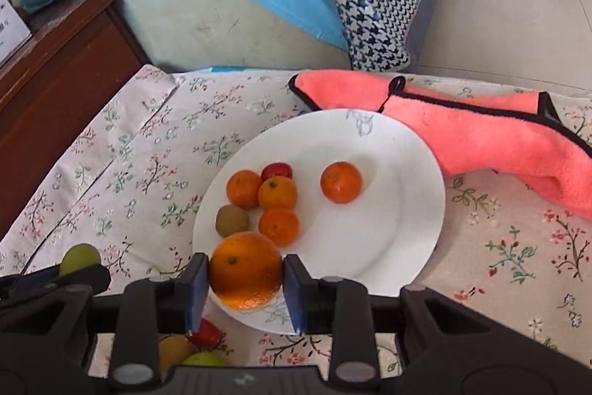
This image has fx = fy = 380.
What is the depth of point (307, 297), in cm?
9.9
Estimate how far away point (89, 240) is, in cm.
38.6
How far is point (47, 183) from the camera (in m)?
0.440
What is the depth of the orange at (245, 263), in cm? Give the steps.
Physical size ~ 2.9 cm
Edge pixels: (245, 232), (245, 310)
Apparent size = 310 - 232 = 78 px
Distance = focal length * physical size / apparent size = 380 * 2.9 / 78 = 14.1 cm
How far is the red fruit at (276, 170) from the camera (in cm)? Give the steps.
Physical size ~ 2.6 cm
Edge pixels: (261, 172), (292, 170)
Apparent size = sqrt((292 - 261)**2 + (172 - 170)**2) = 31 px
Distance = focal length * physical size / apparent size = 380 * 2.6 / 31 = 31.9 cm
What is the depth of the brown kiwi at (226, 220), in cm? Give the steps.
Physical size ~ 2.7 cm
Edge pixels: (215, 224), (248, 214)
Apparent size = sqrt((248 - 215)**2 + (224 - 214)**2) = 34 px
Distance = focal length * physical size / apparent size = 380 * 2.7 / 34 = 30.2 cm
